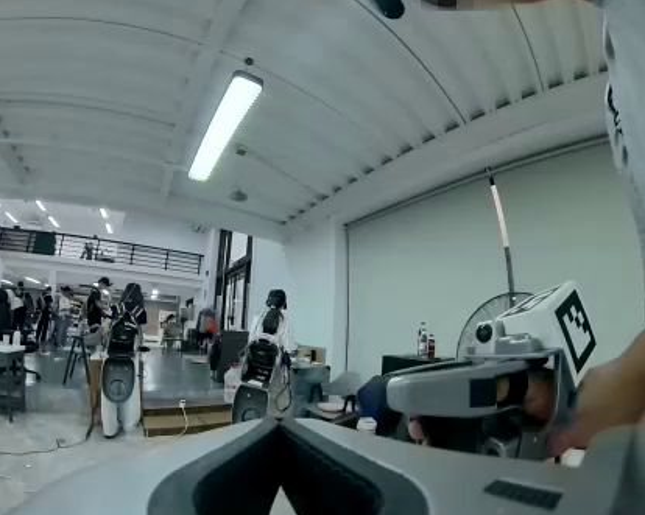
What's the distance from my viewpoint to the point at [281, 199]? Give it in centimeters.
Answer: Approximately 302.3 cm.
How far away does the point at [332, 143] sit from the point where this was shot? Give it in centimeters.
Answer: Approximately 212.0 cm.
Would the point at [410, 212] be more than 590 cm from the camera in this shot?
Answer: No.
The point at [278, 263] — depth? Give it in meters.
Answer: Approximately 3.773 m.
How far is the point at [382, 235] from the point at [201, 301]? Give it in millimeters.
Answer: Approximately 4936 mm.
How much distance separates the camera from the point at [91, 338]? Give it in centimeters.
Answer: Approximately 180.4 cm.
